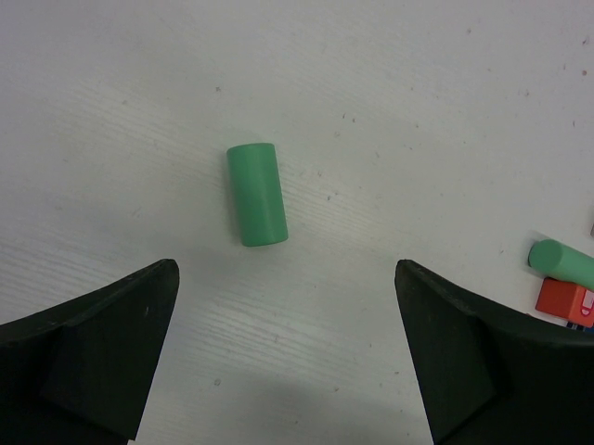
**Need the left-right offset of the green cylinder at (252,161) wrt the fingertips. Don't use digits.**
two centimetres left

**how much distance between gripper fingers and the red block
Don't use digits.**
twenty-eight centimetres

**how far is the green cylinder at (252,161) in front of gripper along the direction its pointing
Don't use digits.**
nine centimetres

